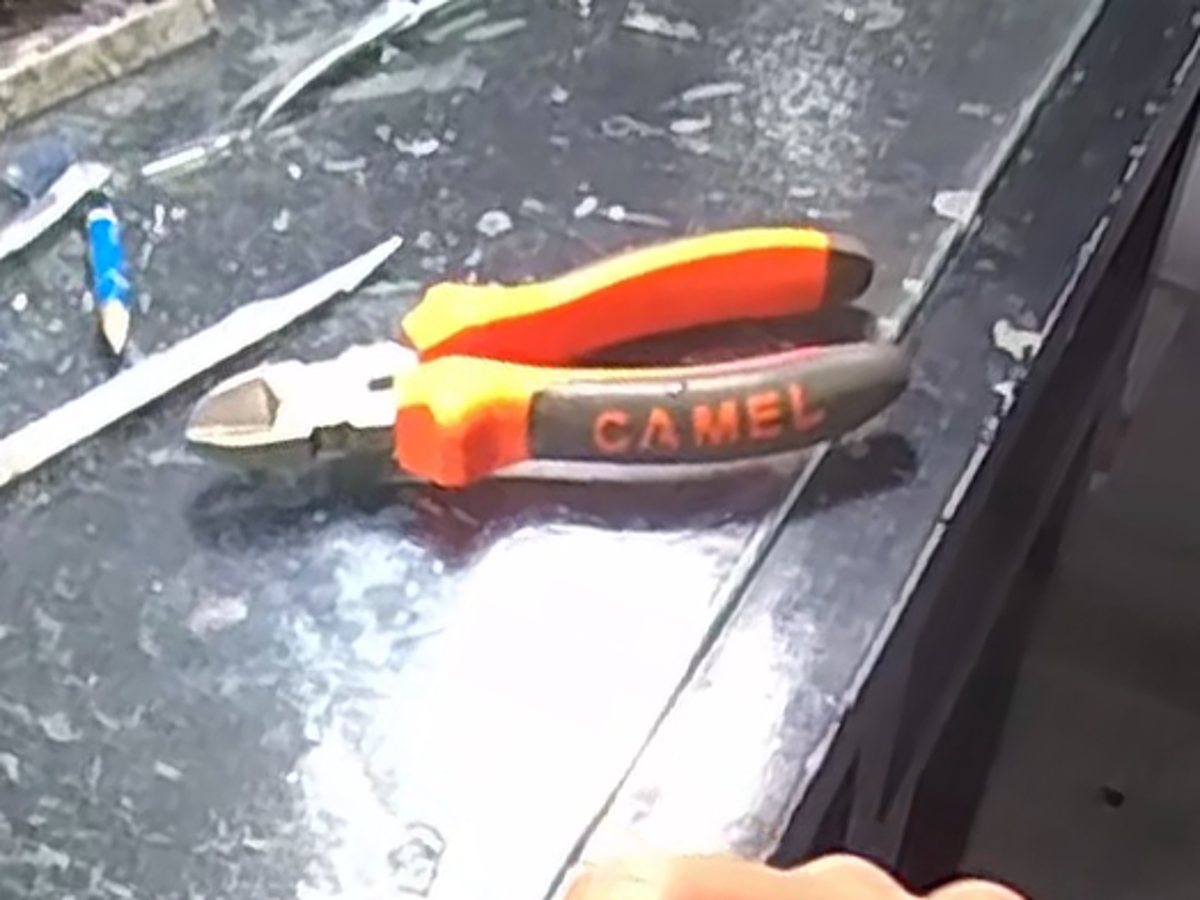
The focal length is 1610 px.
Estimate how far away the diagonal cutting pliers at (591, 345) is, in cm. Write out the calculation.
Edges: (211, 447), (874, 340)
True size parallel to the image plane ~ 14.9 cm
Apparent size = sqrt((874 - 211)**2 + (447 - 340)**2) = 672 px
Depth = focal length * true size / apparent size = 1610 * 14.9 / 672 = 35.7 cm
